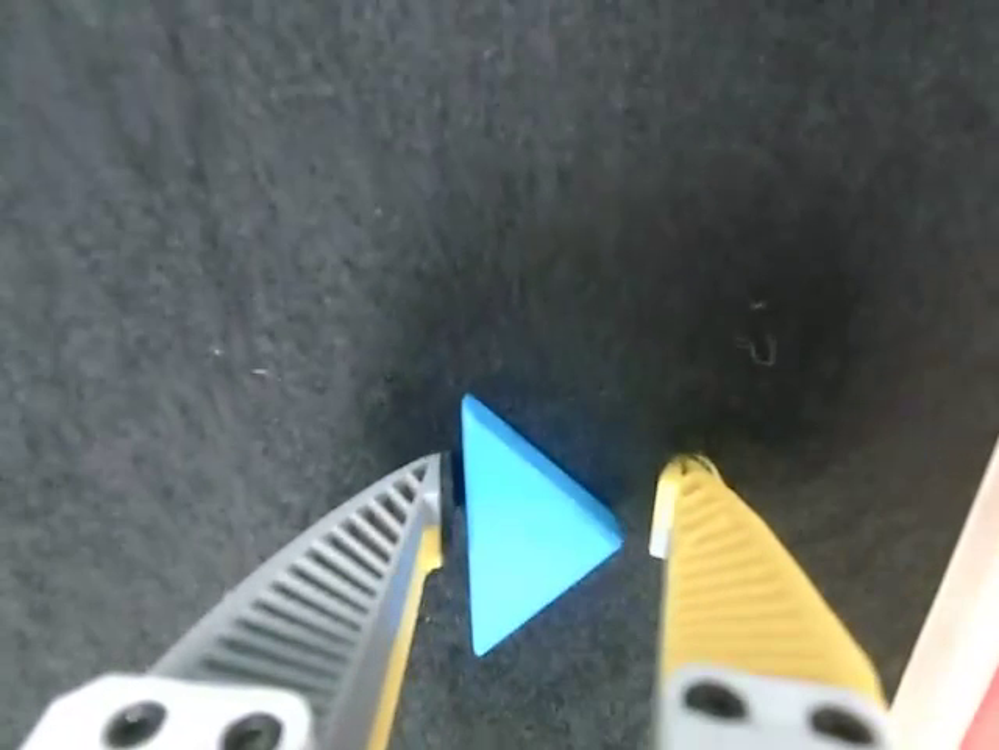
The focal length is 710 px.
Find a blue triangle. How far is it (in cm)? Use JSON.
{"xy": [523, 524], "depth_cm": 11.0}
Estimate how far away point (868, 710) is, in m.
0.072
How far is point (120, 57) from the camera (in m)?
0.089
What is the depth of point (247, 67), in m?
0.089
